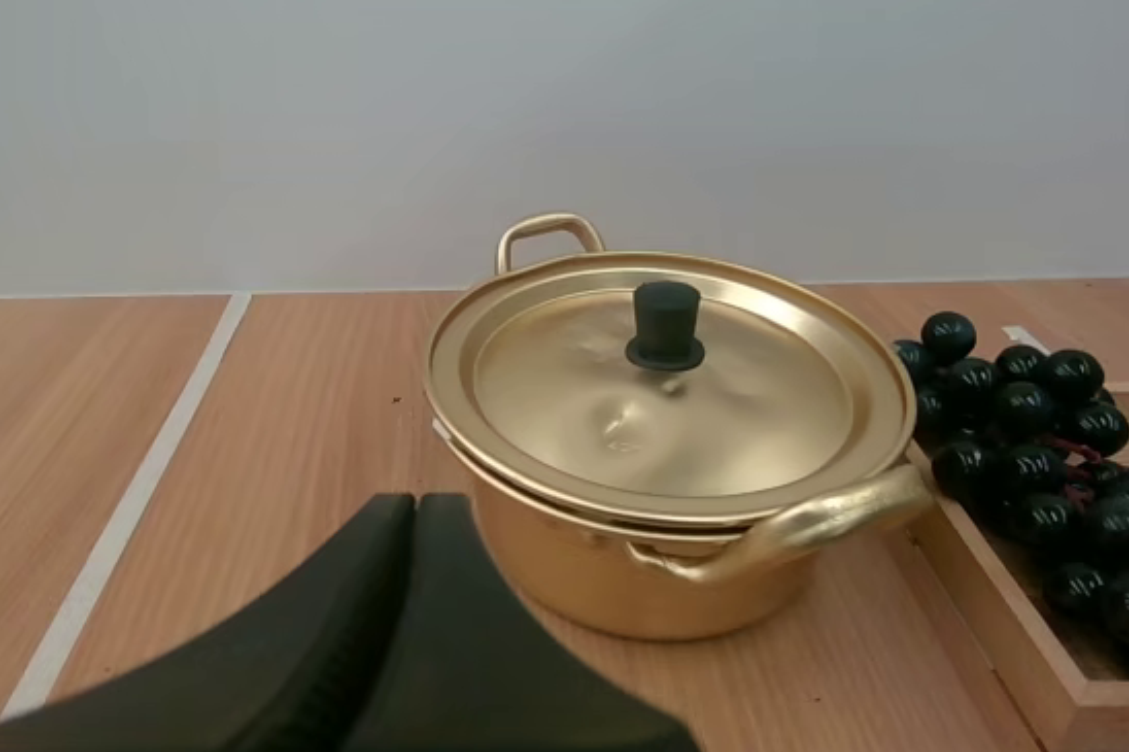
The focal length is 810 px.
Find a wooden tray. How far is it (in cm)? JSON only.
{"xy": [1059, 670], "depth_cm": 23.4}
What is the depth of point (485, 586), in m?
0.089
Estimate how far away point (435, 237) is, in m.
0.487
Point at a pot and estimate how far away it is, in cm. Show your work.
Location: (670, 425)
Edge pixels: (428, 373), (906, 521)
Size in pixels = √((906 - 428)² + (521 - 373)²) = 500 px
Real size ≈ 15.8 cm
Depth = focal length × real size / size in pixels = 810 × 15.8 / 500 = 25.6 cm
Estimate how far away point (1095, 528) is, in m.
0.252
